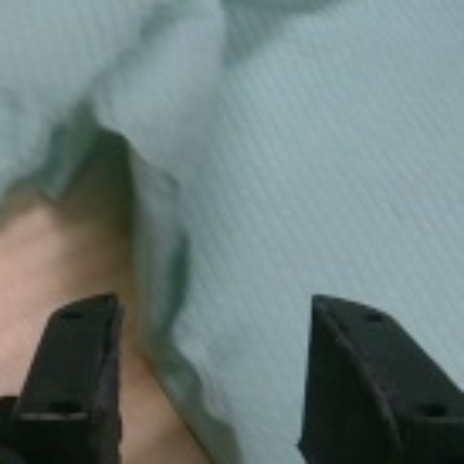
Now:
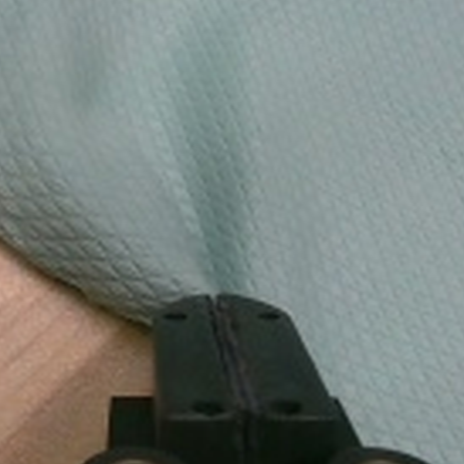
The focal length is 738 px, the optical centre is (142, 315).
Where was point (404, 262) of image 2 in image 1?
out of view
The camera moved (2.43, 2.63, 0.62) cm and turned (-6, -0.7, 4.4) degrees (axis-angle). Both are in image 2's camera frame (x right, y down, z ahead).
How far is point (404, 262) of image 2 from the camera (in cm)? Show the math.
Match in image 1: out of view, so can't triangulate
Depth: about 12.5 cm
